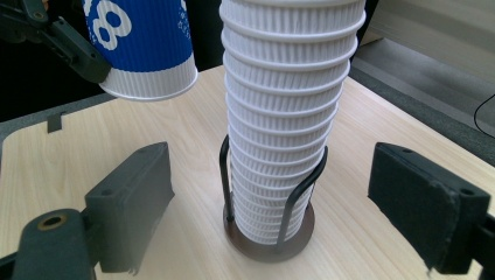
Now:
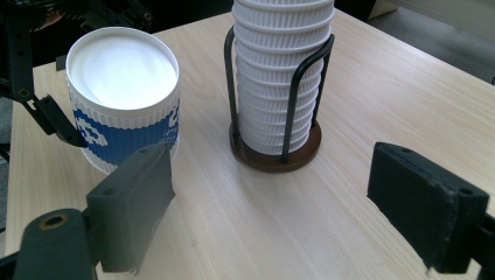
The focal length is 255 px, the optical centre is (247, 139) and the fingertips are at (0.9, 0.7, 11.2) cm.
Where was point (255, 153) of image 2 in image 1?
[248, 241]
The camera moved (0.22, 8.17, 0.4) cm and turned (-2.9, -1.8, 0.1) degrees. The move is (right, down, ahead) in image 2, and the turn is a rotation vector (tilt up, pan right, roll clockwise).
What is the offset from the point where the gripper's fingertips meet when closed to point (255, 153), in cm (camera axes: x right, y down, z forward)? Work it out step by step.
Match in image 1: (248, 241)
Lens distortion: small
Without the rotation = (248, 241) rotated by (2.9, 1.8, -0.1) degrees = (256, 226)
Shift in y = 226 − 153 = 73 px
Pixels from centre = 226 − 139 = 87 px
Depth = (focal length × move down − pixels from centre × move ahead) ÷ shift = (255 × 8.17 − 87 × 0.4) ÷ 73 = (2083.35 − 34.8) ÷ 73 = 2048.55 ÷ 73 = 28.1 cm
Right of the camera = (x − centre x) × depth ÷ focal length = (255 − 247) × 28.1 ÷ 255 = 0.9 cm
Down from the camera = (y − centre y) × depth ÷ focal length = (153 − 139) × 28.1 ÷ 255 = 1.5 cm
Offset = (right, down, depth) − fingertips = (0.9, 1.5, 28.1) − (0.9, 0.7, 11.2) = (0.0, 0.8, 16.9) cm
Would closing now pinch that exact spot? no
